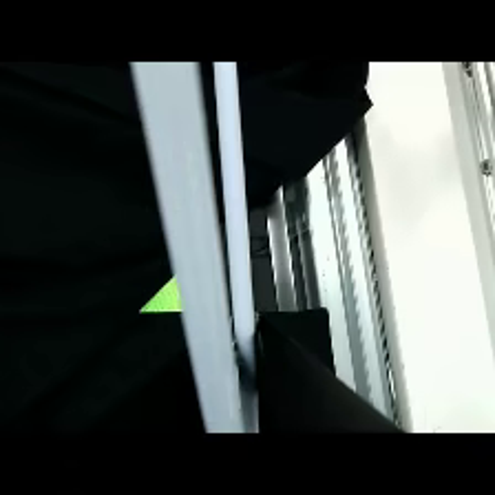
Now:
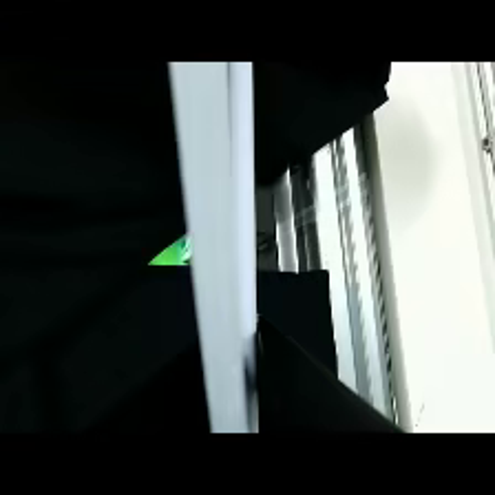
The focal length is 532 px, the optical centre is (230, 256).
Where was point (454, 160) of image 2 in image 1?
[451, 184]
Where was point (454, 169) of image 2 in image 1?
[452, 193]
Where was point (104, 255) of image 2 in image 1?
[93, 311]
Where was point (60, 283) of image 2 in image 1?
[49, 344]
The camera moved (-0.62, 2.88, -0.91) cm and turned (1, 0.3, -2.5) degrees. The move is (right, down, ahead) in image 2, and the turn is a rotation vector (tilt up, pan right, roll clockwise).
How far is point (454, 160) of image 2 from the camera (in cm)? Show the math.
Same point in image 1: (451, 184)
Lens distortion: small
Corrected for the turn = (451, 184) rotated by (-1, -0.3, 2.5) degrees = (450, 203)
Disparity in y = 203 - 160 = 43 px
Pixels from centre = 203 - 256 = -53 px
Depth = (focal length · move down - pixels from centre · move ahead) / disparity = (532 · 2.88 - (-53) · (-0.91)) / 43 = (1532.16 - 48.23) / 43 = 1483.93 / 43 = 34.5 cm
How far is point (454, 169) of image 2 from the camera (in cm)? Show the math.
Same point in image 1: (452, 193)
Lens distortion: small
Corrected for the turn = (452, 193) rotated by (-1, -0.3, 2.5) degrees = (451, 212)
Disparity in y = 212 - 169 = 43 px
Pixels from centre = 212 - 256 = -44 px
Depth = (focal length · move down - pixels from centre · move ahead) / disparity = (532 · 2.88 - (-44) · (-0.91)) / 43 = (1532.16 - 40.04) / 43 = 1492.12 / 43 = 34.7 cm
